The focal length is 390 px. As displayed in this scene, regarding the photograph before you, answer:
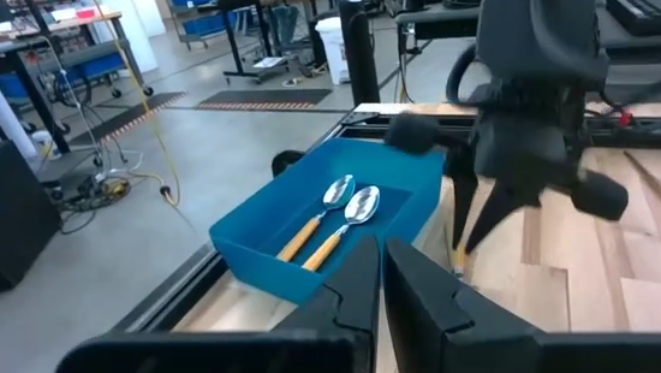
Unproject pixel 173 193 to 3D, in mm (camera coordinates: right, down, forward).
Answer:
(-1017, 43, 2563)

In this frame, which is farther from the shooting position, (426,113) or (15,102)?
(15,102)

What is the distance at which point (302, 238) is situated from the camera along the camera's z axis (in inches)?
18.93

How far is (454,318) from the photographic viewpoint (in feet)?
0.200

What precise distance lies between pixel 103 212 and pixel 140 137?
4.240 ft

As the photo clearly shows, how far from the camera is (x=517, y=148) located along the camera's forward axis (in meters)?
0.235

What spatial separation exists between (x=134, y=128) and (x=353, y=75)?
108.79 inches

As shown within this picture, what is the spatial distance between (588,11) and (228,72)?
16.172 ft

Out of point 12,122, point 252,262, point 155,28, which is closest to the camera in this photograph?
point 252,262

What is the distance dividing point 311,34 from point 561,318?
14.470 ft

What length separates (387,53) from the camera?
172.07 inches

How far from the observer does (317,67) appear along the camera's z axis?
4.440 m

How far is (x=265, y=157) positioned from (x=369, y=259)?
2.778 meters

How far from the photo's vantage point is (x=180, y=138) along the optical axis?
341.0 centimetres

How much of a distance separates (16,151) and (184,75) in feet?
11.034

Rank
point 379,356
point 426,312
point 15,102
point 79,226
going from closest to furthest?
point 426,312 → point 379,356 → point 79,226 → point 15,102

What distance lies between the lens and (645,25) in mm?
773

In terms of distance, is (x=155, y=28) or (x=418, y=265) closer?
(x=418, y=265)

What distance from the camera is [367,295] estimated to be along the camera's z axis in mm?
69

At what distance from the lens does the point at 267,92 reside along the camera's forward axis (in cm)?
411.6

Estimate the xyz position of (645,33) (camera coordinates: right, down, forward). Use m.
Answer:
(0.660, -0.320, 0.778)

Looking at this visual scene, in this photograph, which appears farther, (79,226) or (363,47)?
(79,226)

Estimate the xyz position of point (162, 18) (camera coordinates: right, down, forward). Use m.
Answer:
(-2.478, -2.481, 5.790)
